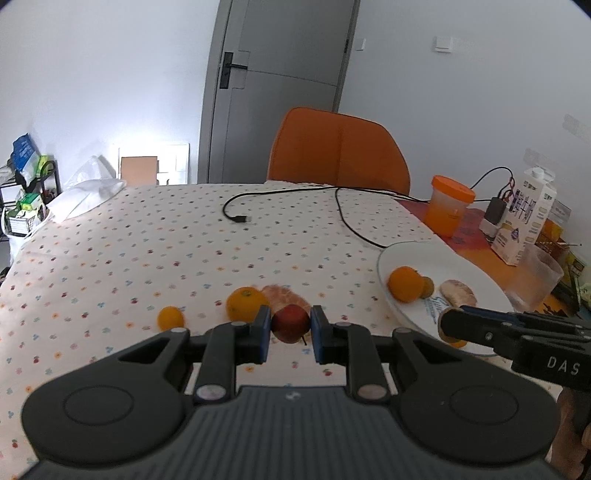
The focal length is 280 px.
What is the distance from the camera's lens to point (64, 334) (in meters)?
0.18

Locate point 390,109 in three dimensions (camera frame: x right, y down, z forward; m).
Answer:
(0.504, -0.707, 1.227)

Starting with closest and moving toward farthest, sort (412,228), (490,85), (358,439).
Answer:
(358,439) < (412,228) < (490,85)

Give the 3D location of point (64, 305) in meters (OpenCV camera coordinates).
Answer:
(-0.234, 0.061, 0.205)

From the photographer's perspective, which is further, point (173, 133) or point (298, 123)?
point (173, 133)

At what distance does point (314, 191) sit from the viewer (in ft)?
1.87

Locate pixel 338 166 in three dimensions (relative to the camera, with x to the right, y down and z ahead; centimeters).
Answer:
(14.2, -24.9, 82.2)

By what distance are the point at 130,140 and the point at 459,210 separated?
5.524 ft

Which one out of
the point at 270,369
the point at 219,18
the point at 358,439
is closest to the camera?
the point at 358,439

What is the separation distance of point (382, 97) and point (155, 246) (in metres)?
1.41

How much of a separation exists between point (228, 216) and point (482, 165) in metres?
0.92

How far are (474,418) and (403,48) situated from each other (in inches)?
60.63

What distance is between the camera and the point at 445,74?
0.86 meters

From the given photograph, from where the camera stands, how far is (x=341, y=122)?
79.8 centimetres

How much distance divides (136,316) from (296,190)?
40.7cm

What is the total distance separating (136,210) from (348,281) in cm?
33.7

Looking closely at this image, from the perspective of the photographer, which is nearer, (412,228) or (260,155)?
(412,228)

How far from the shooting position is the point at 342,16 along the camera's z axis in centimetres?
130.2

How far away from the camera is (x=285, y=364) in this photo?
0.716ft

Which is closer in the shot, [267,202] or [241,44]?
[267,202]

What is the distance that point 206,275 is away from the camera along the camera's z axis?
295mm

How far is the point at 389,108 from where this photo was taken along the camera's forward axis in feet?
4.04

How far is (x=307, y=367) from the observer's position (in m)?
0.22
